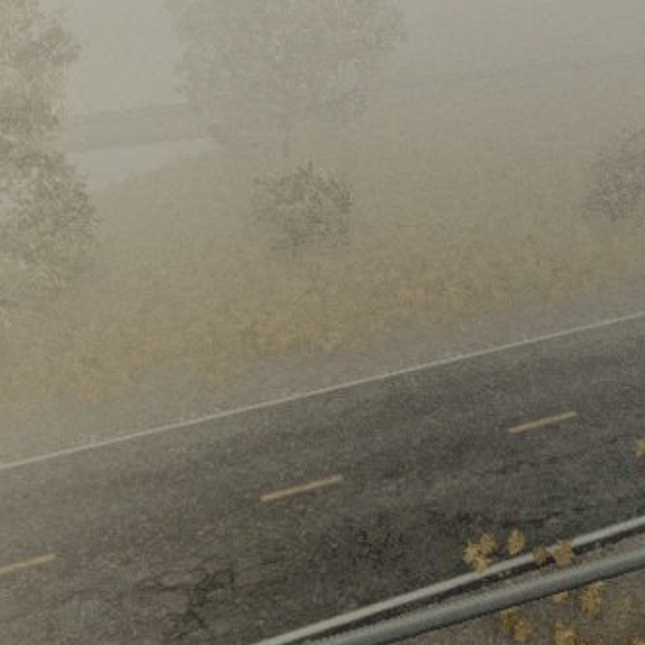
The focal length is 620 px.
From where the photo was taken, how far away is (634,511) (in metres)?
15.9

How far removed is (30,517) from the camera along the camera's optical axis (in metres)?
15.1

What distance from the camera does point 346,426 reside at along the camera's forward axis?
18.1 metres

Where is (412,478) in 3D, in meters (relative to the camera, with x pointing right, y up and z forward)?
(2.34, -4.17, 16.46)

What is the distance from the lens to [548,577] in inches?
86.7

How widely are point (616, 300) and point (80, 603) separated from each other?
20.9 metres

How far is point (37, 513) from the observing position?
15.2 meters

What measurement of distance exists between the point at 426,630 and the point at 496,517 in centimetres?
1464

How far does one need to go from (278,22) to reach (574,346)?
19.3 m

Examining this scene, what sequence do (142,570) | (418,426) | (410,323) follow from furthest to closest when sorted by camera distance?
1. (410,323)
2. (418,426)
3. (142,570)

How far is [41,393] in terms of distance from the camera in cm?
1945

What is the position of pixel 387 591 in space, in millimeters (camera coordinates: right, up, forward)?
(1431, -6084, 13839)

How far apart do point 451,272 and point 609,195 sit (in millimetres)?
8965

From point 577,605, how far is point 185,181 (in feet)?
89.9

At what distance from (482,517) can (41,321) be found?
16709 millimetres

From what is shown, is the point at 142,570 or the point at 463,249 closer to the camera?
the point at 142,570

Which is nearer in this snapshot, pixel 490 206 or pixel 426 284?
pixel 426 284

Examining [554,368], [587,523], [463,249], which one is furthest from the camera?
[463,249]

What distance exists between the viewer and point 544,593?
2.17m

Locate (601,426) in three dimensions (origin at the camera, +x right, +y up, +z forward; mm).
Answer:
(7894, -3022, 18296)

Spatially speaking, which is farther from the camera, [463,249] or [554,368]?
[463,249]
